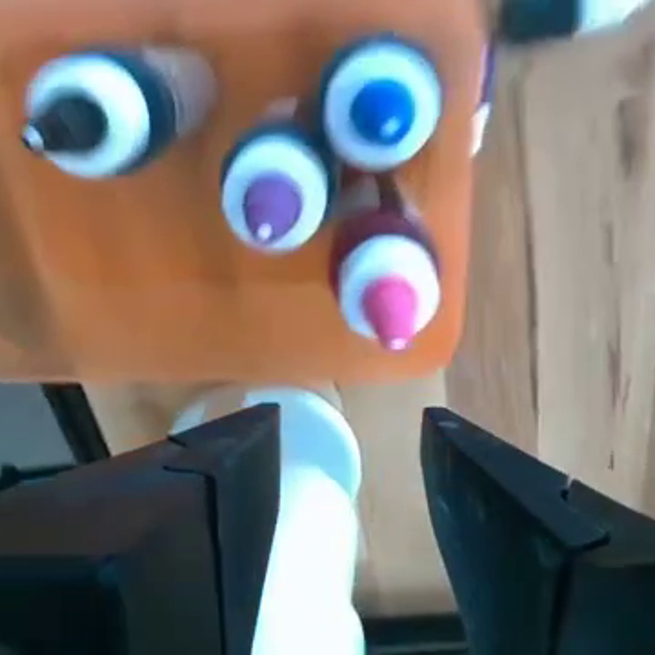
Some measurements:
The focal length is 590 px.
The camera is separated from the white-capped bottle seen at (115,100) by 152 millimeters.
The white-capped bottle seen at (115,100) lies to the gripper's left.
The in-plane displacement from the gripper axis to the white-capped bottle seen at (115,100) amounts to 59 millimeters to the left and 57 millimeters up.
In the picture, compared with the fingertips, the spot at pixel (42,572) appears lower.
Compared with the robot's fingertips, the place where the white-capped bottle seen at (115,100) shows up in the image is higher.
